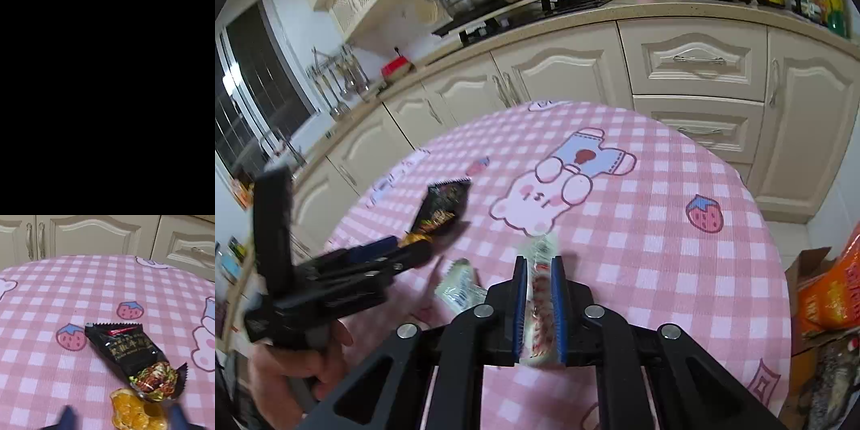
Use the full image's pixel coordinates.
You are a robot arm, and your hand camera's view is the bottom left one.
The depth at the black snack wrapper at (133, 351) is 147 mm.
Of the orange peel at (138, 424) and pixel (91, 367), the one farther from the camera is pixel (91, 367).
Measured from the camera, pixel (15, 382) is 132 mm away.
The distance from the camera to pixel (73, 407) comes out to 122 mm.
Measured point to point, pixel (15, 382) and the orange peel at (138, 424) are 91 mm apart.
The nearer to the camera, of pixel (129, 259) and pixel (119, 411), is pixel (119, 411).
The 3D distance between the black snack wrapper at (133, 351) and pixel (129, 259) comes to 193 mm.
